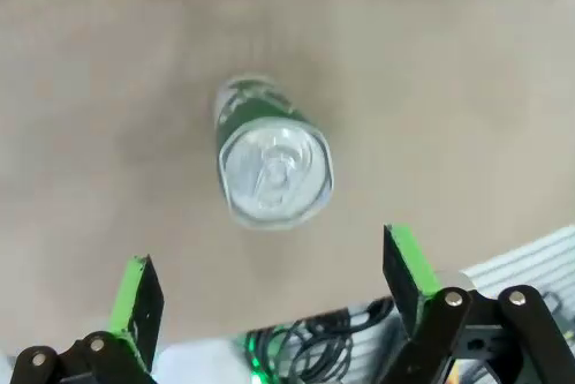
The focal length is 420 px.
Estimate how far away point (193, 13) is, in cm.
28.6
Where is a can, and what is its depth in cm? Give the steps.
Position in the image: (274, 163)
Endpoints: (217, 158), (327, 144)
Size in the image = sqrt((327 - 217)^2 + (158 - 144)^2) = 111 px
Real size: about 4.8 cm
Depth = focal length * real size / size in the image = 420 * 4.8 / 111 = 18.2 cm
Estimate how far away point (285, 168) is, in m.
0.183
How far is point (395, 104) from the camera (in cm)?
31.9
